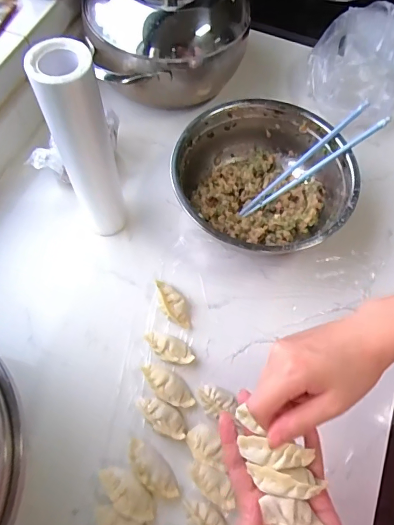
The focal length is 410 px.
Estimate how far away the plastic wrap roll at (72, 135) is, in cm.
45.5
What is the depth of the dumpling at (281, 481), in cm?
32.9
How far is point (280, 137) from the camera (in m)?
0.505
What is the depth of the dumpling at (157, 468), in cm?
43.6
